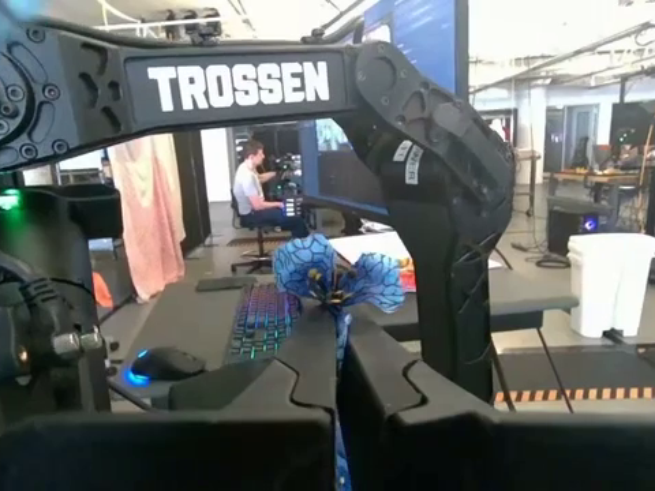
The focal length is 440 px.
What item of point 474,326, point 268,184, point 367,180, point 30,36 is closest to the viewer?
point 30,36

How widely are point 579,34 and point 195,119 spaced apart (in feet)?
17.576

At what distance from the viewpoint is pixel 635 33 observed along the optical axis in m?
4.349

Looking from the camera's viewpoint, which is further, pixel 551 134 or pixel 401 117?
pixel 551 134

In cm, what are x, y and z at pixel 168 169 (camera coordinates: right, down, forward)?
(-148.2, -70.4, 399.3)

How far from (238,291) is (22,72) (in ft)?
3.111

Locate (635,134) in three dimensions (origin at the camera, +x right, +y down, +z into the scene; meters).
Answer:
(2.691, -0.979, 4.091)

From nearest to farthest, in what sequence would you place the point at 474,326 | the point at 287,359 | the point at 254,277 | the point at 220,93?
the point at 287,359, the point at 220,93, the point at 474,326, the point at 254,277

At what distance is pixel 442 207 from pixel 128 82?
203mm

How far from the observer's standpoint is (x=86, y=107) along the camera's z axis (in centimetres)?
17.0

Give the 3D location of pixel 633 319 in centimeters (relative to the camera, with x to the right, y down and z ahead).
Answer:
(190.4, 46.5, 290.0)

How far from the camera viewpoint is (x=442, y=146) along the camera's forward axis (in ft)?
0.886

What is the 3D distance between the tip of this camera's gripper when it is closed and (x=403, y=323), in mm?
603

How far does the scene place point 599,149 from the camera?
453.2 centimetres

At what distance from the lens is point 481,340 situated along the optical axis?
12.71 inches

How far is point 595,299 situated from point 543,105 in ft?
8.553

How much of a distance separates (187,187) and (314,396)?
16.436 ft

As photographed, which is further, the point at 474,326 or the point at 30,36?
the point at 474,326

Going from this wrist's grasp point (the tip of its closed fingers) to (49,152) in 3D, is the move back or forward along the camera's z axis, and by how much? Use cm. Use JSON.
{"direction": "forward", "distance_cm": 5.5}

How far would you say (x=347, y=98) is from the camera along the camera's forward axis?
0.796 feet

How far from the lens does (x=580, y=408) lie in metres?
2.161

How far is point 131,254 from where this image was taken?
3581 mm

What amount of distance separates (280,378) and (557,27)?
17.835 feet

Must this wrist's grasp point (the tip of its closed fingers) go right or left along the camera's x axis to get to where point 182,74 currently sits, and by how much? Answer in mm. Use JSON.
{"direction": "left", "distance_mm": 67}

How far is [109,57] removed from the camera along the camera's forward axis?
0.569ft

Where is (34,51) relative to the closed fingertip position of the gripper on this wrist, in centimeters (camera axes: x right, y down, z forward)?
(-11.2, -9.3, 4.8)

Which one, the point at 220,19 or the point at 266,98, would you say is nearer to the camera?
the point at 266,98
